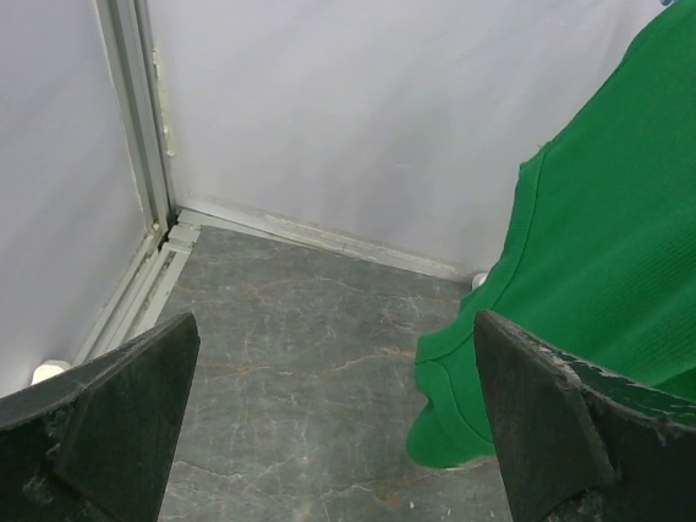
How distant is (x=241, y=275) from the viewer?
54.3 cm

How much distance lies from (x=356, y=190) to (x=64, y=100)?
29.0 cm

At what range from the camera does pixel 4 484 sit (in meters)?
0.06

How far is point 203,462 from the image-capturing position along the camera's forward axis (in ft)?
1.34

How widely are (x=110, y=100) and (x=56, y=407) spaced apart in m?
0.46

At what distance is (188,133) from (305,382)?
0.984 feet

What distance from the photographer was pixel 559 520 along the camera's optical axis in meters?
0.09

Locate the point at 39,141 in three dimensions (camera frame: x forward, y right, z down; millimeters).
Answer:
(375, -247, -96)

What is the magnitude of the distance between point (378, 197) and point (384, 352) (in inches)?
6.71

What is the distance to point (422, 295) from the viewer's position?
56.5 centimetres

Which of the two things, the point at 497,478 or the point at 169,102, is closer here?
the point at 497,478

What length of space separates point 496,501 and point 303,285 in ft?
0.95

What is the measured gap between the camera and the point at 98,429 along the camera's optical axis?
0.285ft

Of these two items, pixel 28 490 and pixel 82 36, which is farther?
pixel 82 36

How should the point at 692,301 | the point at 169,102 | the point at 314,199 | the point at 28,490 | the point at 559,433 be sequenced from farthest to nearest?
1. the point at 314,199
2. the point at 169,102
3. the point at 692,301
4. the point at 559,433
5. the point at 28,490

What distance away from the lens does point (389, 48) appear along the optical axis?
41.3cm

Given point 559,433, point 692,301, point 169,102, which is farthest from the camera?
point 169,102

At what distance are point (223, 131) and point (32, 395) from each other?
46.7 cm

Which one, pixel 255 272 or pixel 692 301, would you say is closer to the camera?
pixel 692 301

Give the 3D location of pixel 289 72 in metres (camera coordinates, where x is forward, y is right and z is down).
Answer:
(0.450, -0.056, -0.178)

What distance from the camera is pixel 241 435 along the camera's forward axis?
1.409ft

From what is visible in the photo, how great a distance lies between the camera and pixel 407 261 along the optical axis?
585 millimetres

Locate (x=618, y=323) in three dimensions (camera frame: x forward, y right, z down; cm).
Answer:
(17.5, 9.9, 2.3)
